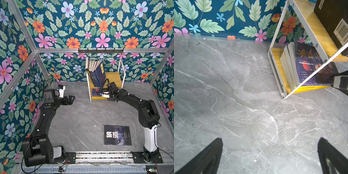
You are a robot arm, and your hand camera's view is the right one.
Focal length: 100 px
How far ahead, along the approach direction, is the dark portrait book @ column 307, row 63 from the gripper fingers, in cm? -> about 26.9 cm
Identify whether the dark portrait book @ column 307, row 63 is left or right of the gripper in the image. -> right
